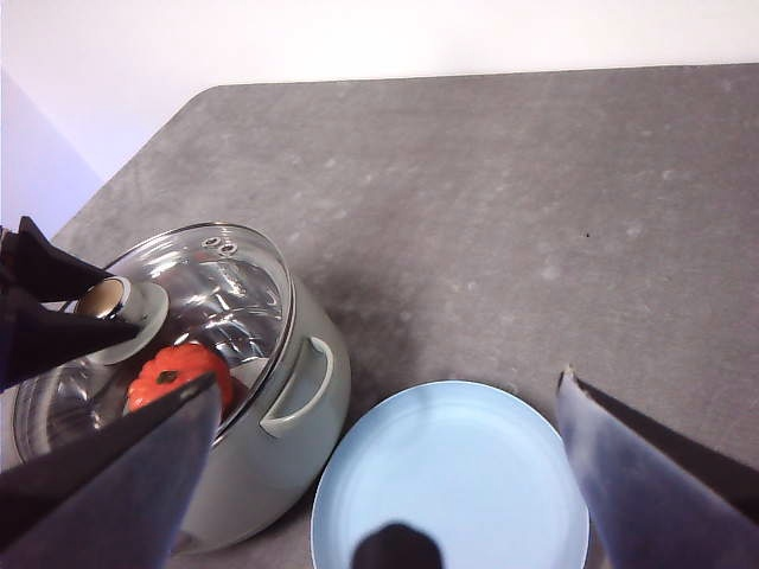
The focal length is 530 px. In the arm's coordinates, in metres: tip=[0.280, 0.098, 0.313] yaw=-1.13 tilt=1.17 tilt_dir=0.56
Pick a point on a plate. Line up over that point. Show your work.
Plate: pixel (474, 473)
Going straight down, the gripper lands: below the image
Gap right in the image: about -0.006 m
Gap up in the image: about 0.111 m
Image right, in the arm's axes = (cos(yaw), sin(yaw)) = (cos(-1.13), sin(-1.13)) = (0.427, -0.904)
Image up, in the arm's axes = (-sin(yaw), cos(yaw)) = (0.904, 0.427)
Move = gap right * image right + gap up * image up = -0.006 * (0.427, -0.904) + 0.111 * (0.904, 0.427) = (0.098, 0.053) m
Target = tip + move = (0.280, 0.098) + (0.098, 0.053) = (0.378, 0.151) m
Distance to move = sqrt(0.098^2 + 0.053^2) = 0.111 m
Lined up to begin with (within 0.02 m)? 0.111 >= 0.02, so no
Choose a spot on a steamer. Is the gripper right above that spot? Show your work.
Steamer: pixel (297, 403)
Going straight down, the gripper lands: below the image
Gap right in the image: about -0.118 m
Gap up in the image: about 0.131 m
Image right, in the arm's axes = (cos(yaw), sin(yaw)) = (cos(-1.13), sin(-1.13)) = (0.427, -0.904)
Image up, in the arm's axes = (-sin(yaw), cos(yaw)) = (0.904, 0.427)
Move = gap right * image right + gap up * image up = -0.118 * (0.427, -0.904) + 0.131 * (0.904, 0.427) = (0.068, 0.163) m
Target = tip + move = (0.280, 0.098) + (0.068, 0.163) = (0.348, 0.261) m
Distance to move = sqrt(0.068^2 + 0.163^2) = 0.177 m
Lined up (within 0.02 m)? 0.177 >= 0.02, so no
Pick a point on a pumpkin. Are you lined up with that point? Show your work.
Pumpkin: pixel (176, 372)
Going straight down, the gripper lands: below the image
Gap right in the image: about -0.230 m
Gap up in the image: about 0.179 m
Image right, in the arm's axes = (cos(yaw), sin(yaw)) = (cos(-1.13), sin(-1.13)) = (0.427, -0.904)
Image up, in the arm's axes = (-sin(yaw), cos(yaw)) = (0.904, 0.427)
Move = gap right * image right + gap up * image up = -0.230 * (0.427, -0.904) + 0.179 * (0.904, 0.427) = (0.064, 0.284) m
Target = tip + move = (0.280, 0.098) + (0.064, 0.284) = (0.344, 0.382) m
Distance to move = sqrt(0.064^2 + 0.284^2) = 0.291 m
Lined up (within 0.02 m)? 0.291 >= 0.02, so no
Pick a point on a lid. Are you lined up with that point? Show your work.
Lid: pixel (231, 285)
Going straight down, the gripper lands: below the image
Gap right in the image: about -0.207 m
Gap up in the image: about 0.280 m
Image right, in the arm's axes = (cos(yaw), sin(yaw)) = (cos(-1.13), sin(-1.13)) = (0.427, -0.904)
Image up, in the arm's axes = (-sin(yaw), cos(yaw)) = (0.904, 0.427)
Move = gap right * image right + gap up * image up = -0.207 * (0.427, -0.904) + 0.280 * (0.904, 0.427) = (0.165, 0.307) m
Target = tip + move = (0.280, 0.098) + (0.165, 0.307) = (0.445, 0.405) m
Distance to move = sqrt(0.165^2 + 0.307^2) = 0.349 m
Lined up (within 0.02 m)? 0.349 >= 0.02, so no
